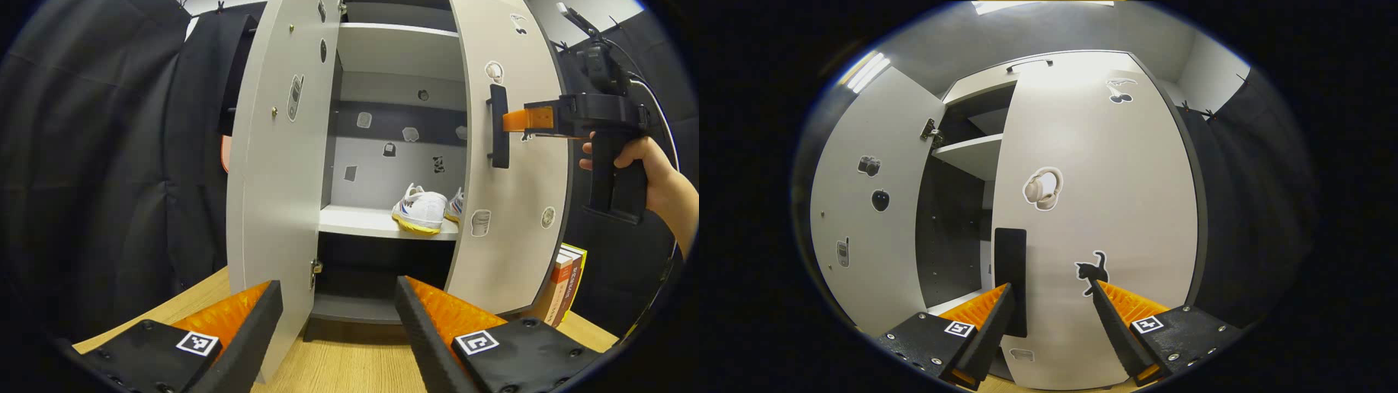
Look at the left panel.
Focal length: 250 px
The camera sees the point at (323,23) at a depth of 0.285 m.
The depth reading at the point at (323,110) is 0.367 m.
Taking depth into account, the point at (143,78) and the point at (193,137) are 0.359 m apart.
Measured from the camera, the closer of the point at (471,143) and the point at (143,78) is the point at (471,143).
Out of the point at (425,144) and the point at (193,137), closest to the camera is the point at (425,144).
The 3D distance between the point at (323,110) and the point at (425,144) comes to 0.383 m.
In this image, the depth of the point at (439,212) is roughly 0.372 m.
